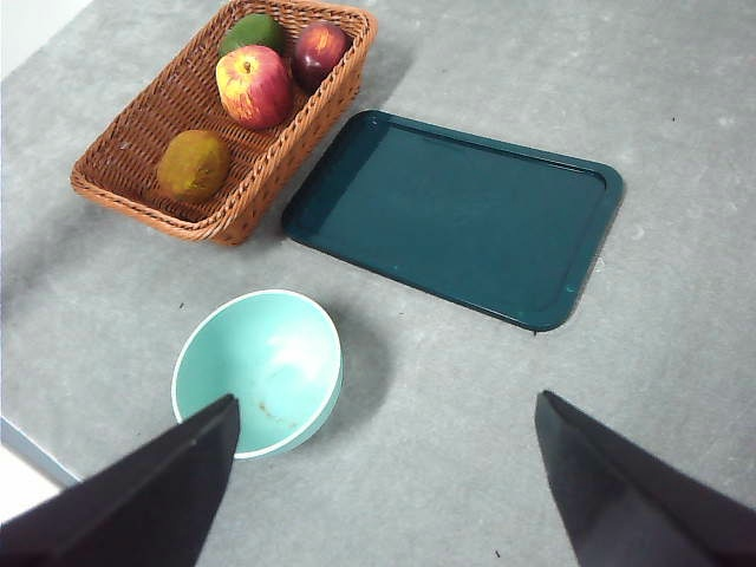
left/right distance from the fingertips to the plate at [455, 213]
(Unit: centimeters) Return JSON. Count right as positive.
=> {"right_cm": 5.8}
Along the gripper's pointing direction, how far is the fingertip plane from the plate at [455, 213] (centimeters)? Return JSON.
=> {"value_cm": 34.3}
